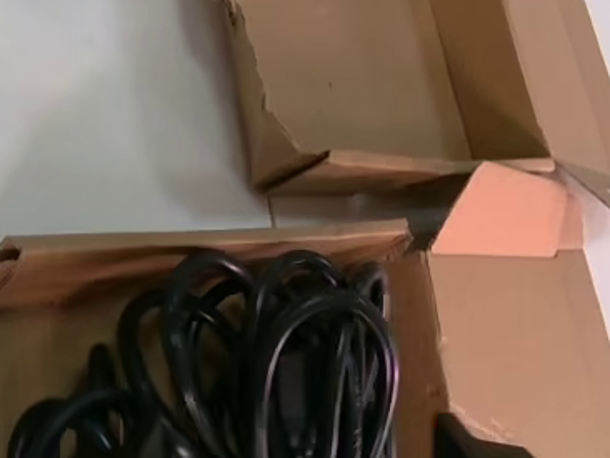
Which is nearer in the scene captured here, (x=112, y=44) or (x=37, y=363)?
(x=37, y=363)

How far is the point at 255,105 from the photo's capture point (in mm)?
281

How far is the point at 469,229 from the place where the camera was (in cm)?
31.4

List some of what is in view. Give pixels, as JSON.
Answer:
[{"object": "black cables", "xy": [280, 428]}]

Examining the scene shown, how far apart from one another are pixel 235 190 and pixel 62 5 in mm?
111

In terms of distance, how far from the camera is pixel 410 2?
0.417 meters

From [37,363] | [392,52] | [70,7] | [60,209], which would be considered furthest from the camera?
[392,52]

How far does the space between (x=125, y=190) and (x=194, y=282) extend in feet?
0.226

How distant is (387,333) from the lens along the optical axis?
0.211 metres

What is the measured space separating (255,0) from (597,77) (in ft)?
1.092

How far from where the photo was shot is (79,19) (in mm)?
277

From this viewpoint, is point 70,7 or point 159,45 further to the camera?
point 159,45

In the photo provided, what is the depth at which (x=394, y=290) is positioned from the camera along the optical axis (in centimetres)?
29.6

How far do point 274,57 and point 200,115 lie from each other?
2.27 inches

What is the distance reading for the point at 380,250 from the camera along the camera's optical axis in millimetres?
298

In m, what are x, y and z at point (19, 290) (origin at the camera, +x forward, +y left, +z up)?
(0.209, 0.093, -0.020)

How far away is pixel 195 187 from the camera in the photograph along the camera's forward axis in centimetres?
29.1

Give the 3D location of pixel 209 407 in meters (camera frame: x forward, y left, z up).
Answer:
(0.205, 0.030, -0.055)
